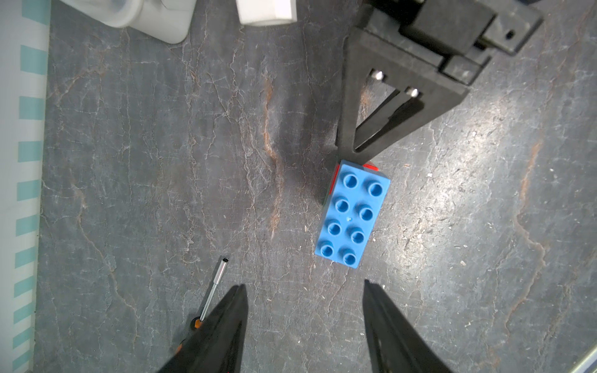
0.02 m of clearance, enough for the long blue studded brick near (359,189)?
No
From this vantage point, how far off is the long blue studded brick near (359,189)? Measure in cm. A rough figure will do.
13 cm
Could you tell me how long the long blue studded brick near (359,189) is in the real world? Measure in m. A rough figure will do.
0.06 m
